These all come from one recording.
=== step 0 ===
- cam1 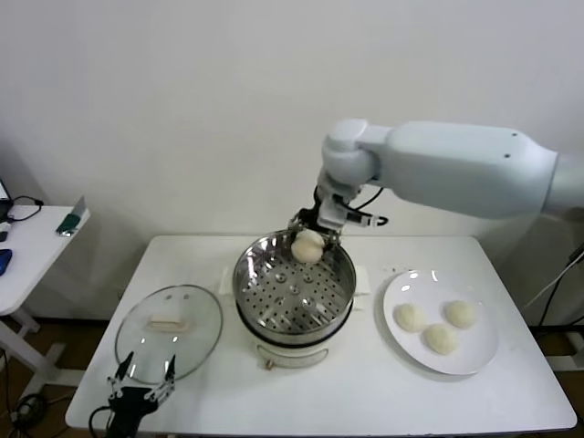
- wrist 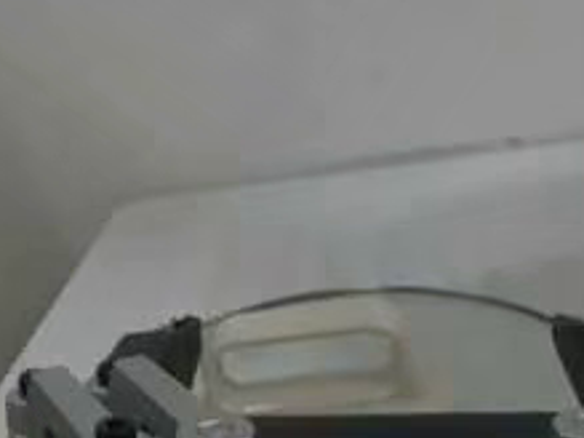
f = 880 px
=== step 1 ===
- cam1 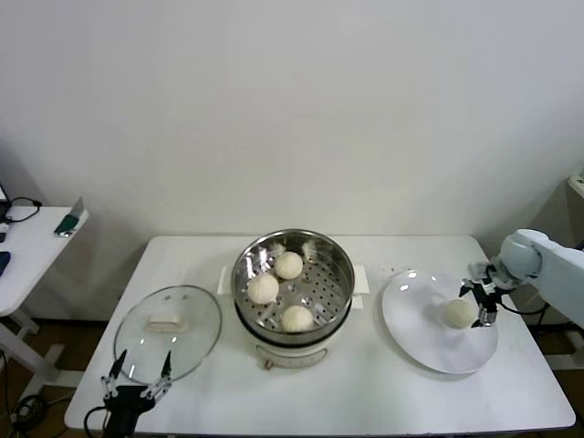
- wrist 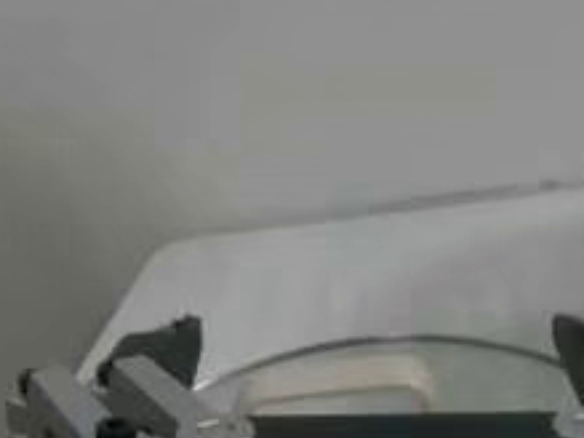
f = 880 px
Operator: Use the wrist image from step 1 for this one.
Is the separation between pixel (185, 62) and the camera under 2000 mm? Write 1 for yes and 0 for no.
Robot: 1
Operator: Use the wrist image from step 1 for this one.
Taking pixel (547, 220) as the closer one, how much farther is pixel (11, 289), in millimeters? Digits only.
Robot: 165
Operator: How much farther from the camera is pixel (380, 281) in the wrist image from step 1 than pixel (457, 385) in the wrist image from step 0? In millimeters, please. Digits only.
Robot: 189
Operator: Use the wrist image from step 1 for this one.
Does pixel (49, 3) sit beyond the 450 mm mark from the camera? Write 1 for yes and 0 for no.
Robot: 1
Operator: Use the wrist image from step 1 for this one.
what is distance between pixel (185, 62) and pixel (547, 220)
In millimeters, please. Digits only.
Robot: 311
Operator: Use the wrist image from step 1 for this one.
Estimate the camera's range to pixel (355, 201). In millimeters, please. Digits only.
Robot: 737
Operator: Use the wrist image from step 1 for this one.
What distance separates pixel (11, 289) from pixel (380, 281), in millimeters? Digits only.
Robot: 375
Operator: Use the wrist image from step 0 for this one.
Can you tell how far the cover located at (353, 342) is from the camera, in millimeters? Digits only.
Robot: 364
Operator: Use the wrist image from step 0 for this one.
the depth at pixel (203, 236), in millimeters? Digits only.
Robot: 645
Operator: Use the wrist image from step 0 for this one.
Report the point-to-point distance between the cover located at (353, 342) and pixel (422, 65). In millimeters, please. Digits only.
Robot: 374
